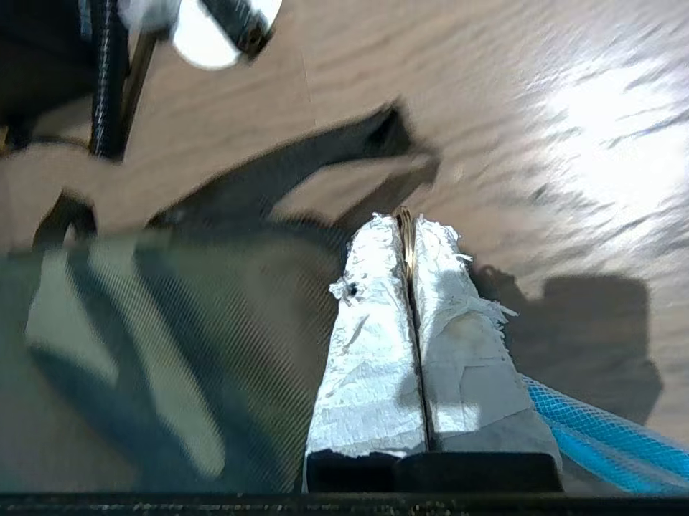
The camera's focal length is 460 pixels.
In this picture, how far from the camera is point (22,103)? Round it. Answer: 42 centimetres
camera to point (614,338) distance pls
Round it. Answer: 24 centimetres
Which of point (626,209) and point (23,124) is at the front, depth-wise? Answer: point (626,209)
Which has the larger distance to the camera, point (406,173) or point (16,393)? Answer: point (406,173)
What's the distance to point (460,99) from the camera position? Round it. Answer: 27 centimetres
